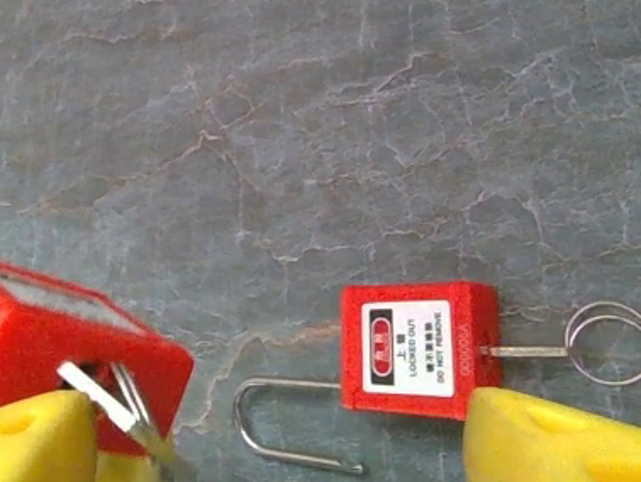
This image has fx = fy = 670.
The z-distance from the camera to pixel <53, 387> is 10.7 centimetres.
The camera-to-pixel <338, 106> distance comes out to 25.6 centimetres.
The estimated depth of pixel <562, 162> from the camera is 20.6 centimetres.
